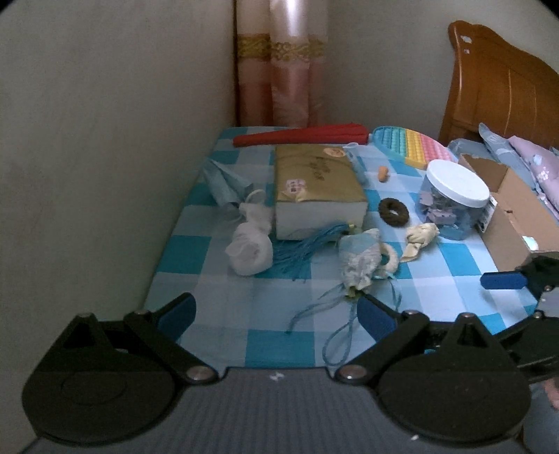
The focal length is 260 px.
I need the depth offset of the point at <335, 114> relative to the point at <300, 134>, please. I need it in mm. No need to be exact.
Answer: approximately 656 millimeters
Say the depth of the point at <154, 288>. I need it in mm. No need to be exact.
Answer: approximately 243 millimeters
For this photo, is the point at <104, 129> or the point at <148, 124> closer to the camera?
Answer: the point at <104, 129>
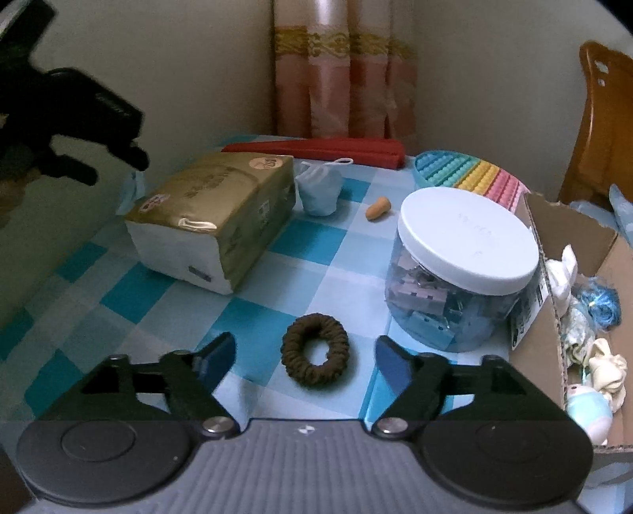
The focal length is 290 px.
I need the depth offset of the point at <395, 55> relative to the point at <218, 300>, please. I need it in mm. No need to be exact.
Answer: approximately 357 millimeters
Say the depth of the point at <126, 89>. I need it in mm. No need to be exact.
Answer: approximately 261 millimeters
For this photo, is the point at <189, 108> or the point at <448, 52> closer to the camera?
Answer: the point at <189, 108>
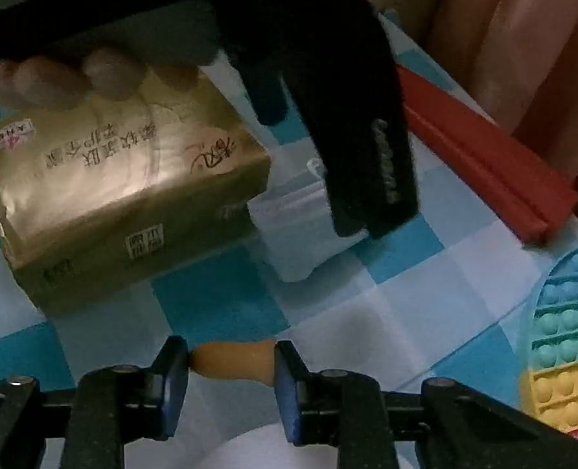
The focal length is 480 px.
I need the depth offset of the point at <148, 315> relative to the point at <210, 14>, please. I need it in mm. No need to be exact.
Answer: approximately 114 millimeters
Say the depth of the point at <197, 13>. I need it in mm. No need to be exact.
Answer: approximately 126 millimeters
For this photo, is the point at <244, 455> or the point at <414, 137> closer to the camera?
Answer: the point at <244, 455>
